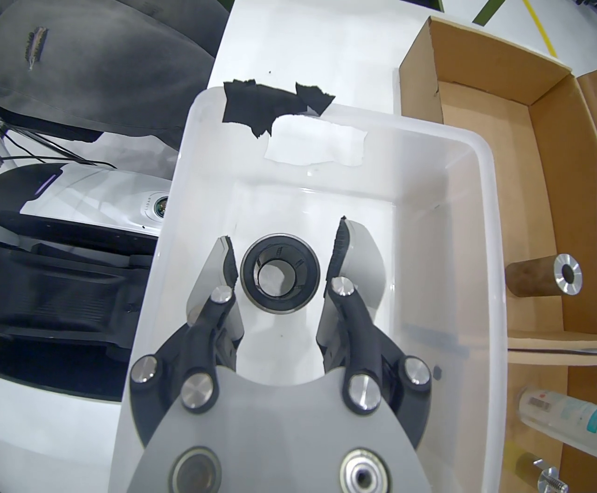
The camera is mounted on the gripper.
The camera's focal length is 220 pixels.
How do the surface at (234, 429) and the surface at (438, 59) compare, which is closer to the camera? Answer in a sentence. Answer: Measured from the camera, the closer of the surface at (234, 429) and the surface at (438, 59) is the surface at (234, 429).
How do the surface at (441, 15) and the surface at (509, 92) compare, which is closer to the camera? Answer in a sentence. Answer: Measured from the camera, the closer of the surface at (441, 15) and the surface at (509, 92) is the surface at (509, 92).
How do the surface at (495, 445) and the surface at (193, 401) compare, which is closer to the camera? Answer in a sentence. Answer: Measured from the camera, the closer of the surface at (495, 445) and the surface at (193, 401) is the surface at (193, 401).
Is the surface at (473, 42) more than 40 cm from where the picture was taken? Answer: no
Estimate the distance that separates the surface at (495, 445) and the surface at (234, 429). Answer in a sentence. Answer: As the crow flies, the surface at (495, 445) to the surface at (234, 429) is 14.9 cm.
